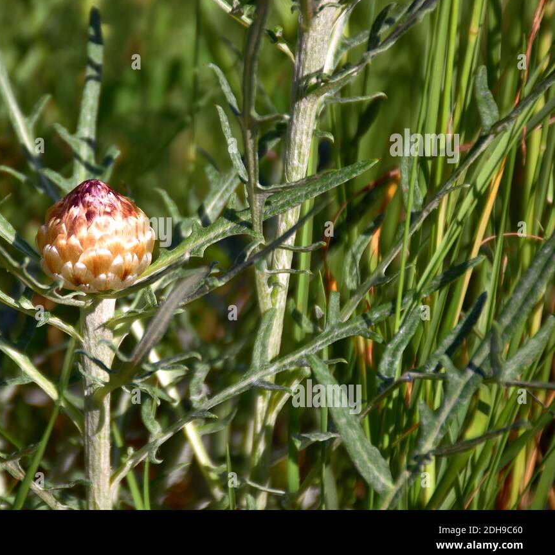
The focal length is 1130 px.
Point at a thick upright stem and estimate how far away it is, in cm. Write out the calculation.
Pixel: (296, 169)
Endpoints: (259, 503), (318, 10)
Apparent size = √((318 - 259)² + (503 - 10)²) = 497 px
True size ≈ 17.5 cm
Depth = focal length · true size / apparent size = 1130 · 17.5 / 497 = 39.8 cm
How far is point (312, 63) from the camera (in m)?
0.394
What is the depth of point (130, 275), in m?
0.384
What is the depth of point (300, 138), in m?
0.396
